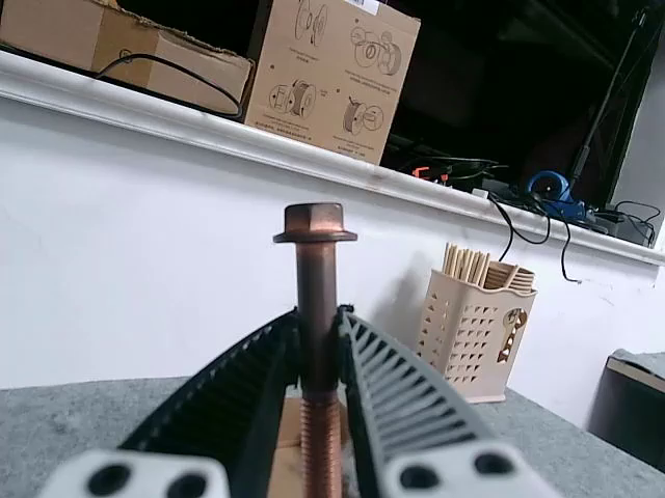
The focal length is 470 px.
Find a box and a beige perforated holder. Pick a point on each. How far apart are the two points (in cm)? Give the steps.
Box: pixel (336, 56), depth ~ 57.8 cm
Beige perforated holder: pixel (472, 326), depth ~ 60.7 cm
Difference in the image plane ~ 38.0 cm
Depth difference = 60.7 - 57.8 = 2.9 cm
Straight-line distance = sqrt(difference in the image plane**2 + depth difference**2) = sqrt(38.0**2 + 2.9**2) = 38.1 cm
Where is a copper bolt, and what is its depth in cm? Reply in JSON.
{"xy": [313, 225], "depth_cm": 11.2}
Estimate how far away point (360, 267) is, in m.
0.642
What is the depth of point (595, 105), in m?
1.170
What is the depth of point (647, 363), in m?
1.258
